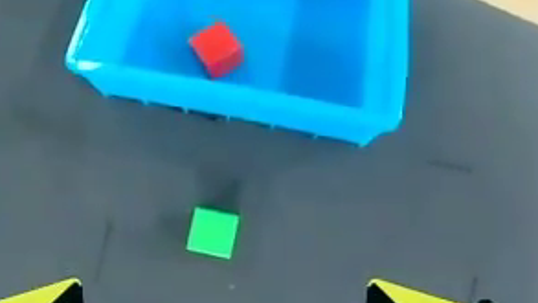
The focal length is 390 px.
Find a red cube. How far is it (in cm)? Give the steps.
Position in the image: (215, 46)
Edges: (198, 61), (236, 39)
Span in pixels = sqrt((236 - 198)**2 + (61 - 39)**2) = 44 px
Real span ~ 3.3 cm
Depth = focal length * real span / span in pixels = 390 * 3.3 / 44 = 29.2 cm
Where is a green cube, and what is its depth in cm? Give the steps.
Position in the image: (212, 232)
Edges: (207, 256), (217, 208)
Span in pixels = sqrt((217 - 207)**2 + (256 - 208)**2) = 49 px
Real span ~ 3.4 cm
Depth = focal length * real span / span in pixels = 390 * 3.4 / 49 = 27.1 cm
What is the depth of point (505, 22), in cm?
31.7
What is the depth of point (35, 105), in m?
0.315
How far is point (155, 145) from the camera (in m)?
0.303
